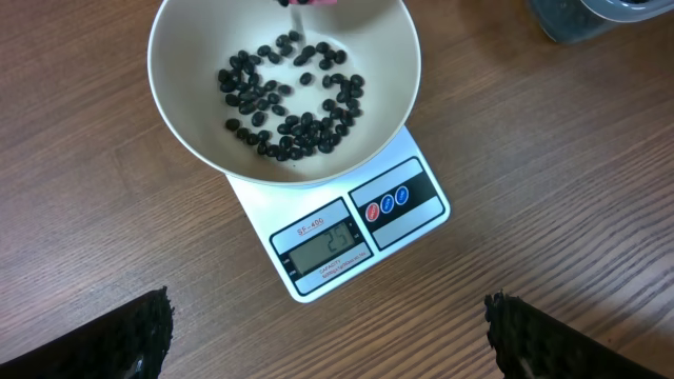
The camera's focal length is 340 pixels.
the white bowl at (204,30) along-axis distance ahead of gripper:
20.2 centimeters
the display at (333,241) distance from fingertips:
18.3 centimeters
end effector lateral offset to the white bowl at (204,30):
9.6 centimeters to the left
